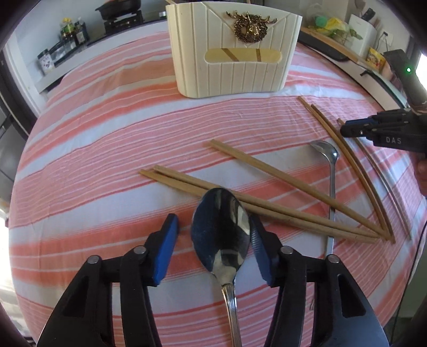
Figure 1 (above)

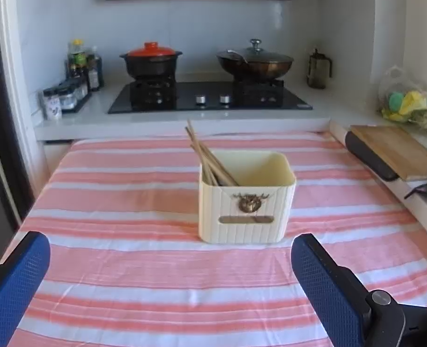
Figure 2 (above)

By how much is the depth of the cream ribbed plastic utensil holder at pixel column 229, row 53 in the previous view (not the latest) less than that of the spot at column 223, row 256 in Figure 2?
33.9 cm

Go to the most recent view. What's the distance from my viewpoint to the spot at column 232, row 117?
~93.4 cm

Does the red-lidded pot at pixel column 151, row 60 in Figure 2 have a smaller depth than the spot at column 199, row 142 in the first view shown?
no

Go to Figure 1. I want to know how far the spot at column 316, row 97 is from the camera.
~20.8 cm

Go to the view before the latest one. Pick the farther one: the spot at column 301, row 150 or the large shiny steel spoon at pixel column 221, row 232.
the spot at column 301, row 150

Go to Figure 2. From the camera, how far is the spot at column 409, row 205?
~57.0 cm

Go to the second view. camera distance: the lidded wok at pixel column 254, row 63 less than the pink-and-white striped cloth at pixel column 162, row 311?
no

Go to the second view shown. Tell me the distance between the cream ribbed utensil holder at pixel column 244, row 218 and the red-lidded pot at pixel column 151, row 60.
~77.0 cm

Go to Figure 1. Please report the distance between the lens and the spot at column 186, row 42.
~12.5 cm

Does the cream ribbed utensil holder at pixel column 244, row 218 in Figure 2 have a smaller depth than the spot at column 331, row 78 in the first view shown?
no

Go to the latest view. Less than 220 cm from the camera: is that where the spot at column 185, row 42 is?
yes

